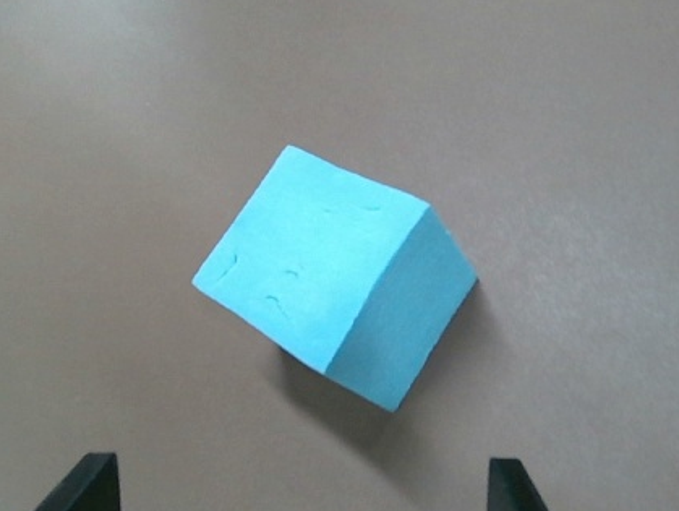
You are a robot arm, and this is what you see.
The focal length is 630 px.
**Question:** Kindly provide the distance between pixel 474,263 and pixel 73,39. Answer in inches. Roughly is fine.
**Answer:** 13 inches

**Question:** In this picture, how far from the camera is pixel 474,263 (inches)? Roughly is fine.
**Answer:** 9 inches

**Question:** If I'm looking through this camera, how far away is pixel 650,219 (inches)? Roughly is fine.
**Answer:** 8 inches

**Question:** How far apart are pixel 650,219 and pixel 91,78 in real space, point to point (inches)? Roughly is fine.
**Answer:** 13 inches

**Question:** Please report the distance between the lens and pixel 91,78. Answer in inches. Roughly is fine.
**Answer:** 15 inches

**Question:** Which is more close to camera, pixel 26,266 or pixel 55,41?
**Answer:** pixel 26,266

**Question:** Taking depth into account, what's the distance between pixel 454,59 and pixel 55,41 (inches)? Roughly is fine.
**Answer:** 12 inches

